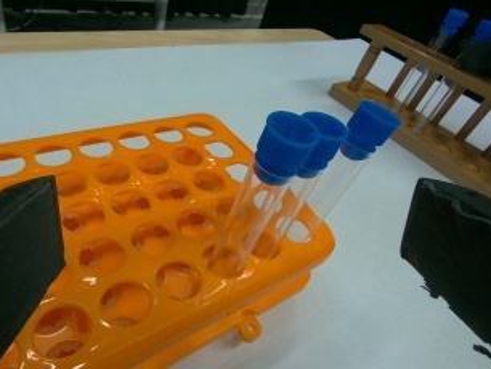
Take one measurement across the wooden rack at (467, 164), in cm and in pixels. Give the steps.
Actual size ≈ 8.8 cm
Edge pixels: (429, 164), (472, 74)
Size in pixels = √((472 - 429)² + (164 - 74)²) = 100 px
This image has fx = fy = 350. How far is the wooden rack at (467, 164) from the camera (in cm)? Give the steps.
Depth = focal length · actual size / size in pixels = 350 · 8.8 / 100 = 30.8 cm
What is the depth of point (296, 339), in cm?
18.2
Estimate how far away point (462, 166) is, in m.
0.332
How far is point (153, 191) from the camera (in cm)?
17.2
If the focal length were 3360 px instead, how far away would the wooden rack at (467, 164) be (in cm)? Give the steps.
Depth = focal length · actual size / size in pixels = 3360 · 8.8 / 100 = 295.7 cm
